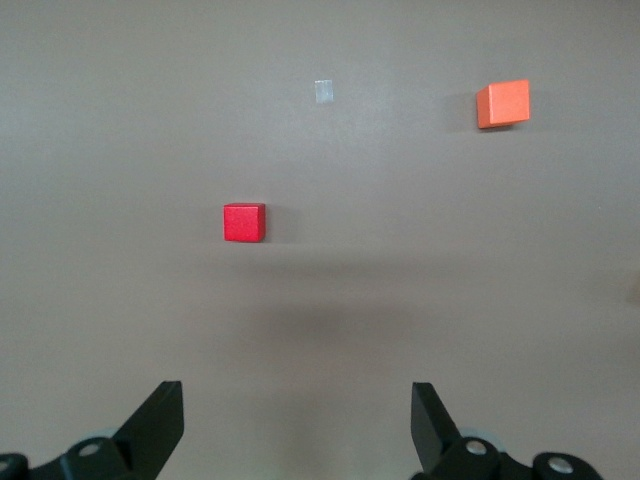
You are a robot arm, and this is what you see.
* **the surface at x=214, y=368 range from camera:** 24.0 inches
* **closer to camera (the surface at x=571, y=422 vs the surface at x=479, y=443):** the surface at x=479, y=443
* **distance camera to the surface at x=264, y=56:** 20.8 inches
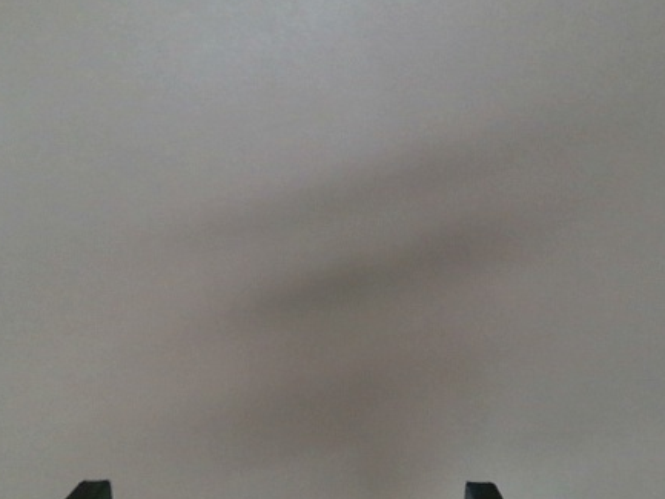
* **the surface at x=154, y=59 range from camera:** 19.9 inches
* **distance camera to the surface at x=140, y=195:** 21.2 inches
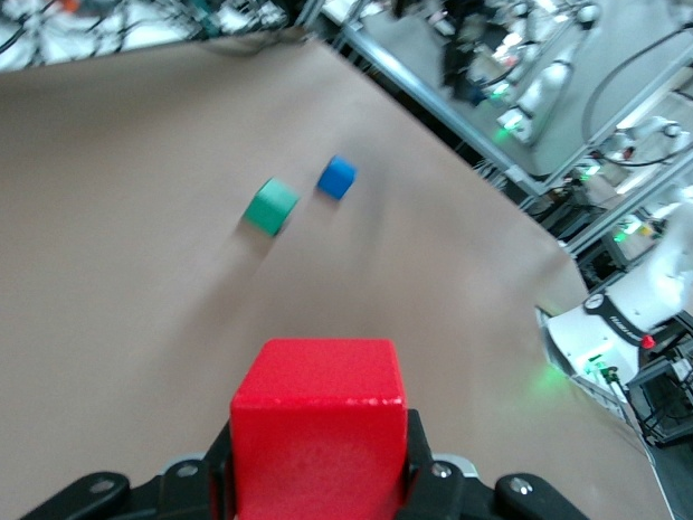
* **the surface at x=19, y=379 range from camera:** 12.5 inches
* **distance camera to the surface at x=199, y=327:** 17.2 inches
